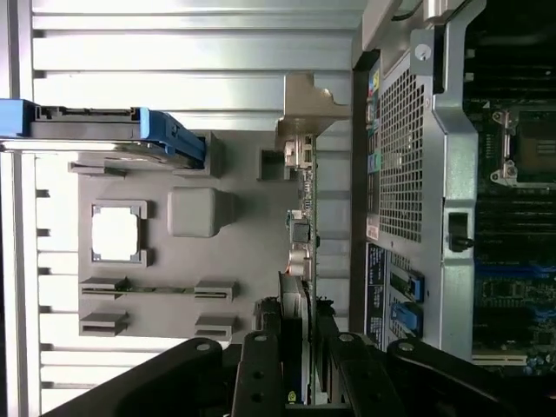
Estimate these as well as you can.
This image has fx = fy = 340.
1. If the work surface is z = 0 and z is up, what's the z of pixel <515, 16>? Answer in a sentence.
It's 4.4 centimeters up.
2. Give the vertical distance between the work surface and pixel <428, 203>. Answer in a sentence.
It's 13.8 centimeters up.
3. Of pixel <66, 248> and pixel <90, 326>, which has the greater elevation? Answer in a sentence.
It's pixel <90, 326>.
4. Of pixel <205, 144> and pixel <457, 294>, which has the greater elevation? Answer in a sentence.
It's pixel <457, 294>.
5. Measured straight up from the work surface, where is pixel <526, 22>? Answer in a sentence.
Its height is 3.2 centimeters.
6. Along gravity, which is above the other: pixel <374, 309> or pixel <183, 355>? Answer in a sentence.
Pixel <183, 355> is higher.
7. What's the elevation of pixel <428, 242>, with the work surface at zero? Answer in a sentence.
It's 14.0 centimeters up.
